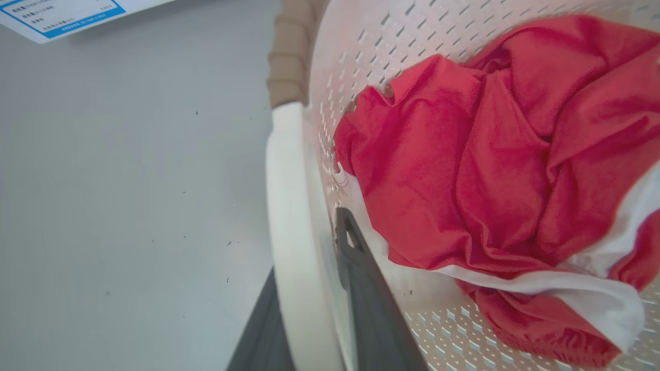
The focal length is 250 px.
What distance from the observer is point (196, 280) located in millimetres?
200

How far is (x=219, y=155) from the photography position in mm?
202

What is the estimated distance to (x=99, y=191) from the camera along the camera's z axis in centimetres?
19.9

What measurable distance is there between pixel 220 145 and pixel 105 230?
117 millimetres

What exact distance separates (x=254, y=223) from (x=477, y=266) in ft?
0.526

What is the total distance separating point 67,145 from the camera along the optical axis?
197 mm

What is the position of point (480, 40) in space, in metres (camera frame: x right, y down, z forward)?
(0.098, -0.088, 0.158)

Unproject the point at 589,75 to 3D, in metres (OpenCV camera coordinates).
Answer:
(0.147, -0.058, 0.134)

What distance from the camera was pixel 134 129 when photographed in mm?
199

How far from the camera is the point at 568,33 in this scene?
0.465 ft

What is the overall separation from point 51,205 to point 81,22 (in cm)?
14.9

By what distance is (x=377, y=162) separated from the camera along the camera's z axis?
0.567 ft

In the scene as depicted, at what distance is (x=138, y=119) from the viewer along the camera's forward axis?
0.199 meters

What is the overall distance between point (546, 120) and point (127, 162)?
0.294 m

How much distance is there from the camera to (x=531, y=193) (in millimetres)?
145

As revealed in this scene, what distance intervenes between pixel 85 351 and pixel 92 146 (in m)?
0.173

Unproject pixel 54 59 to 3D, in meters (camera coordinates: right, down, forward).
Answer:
(-0.227, -0.098, 0.196)

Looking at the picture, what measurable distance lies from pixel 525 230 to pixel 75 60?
0.354m
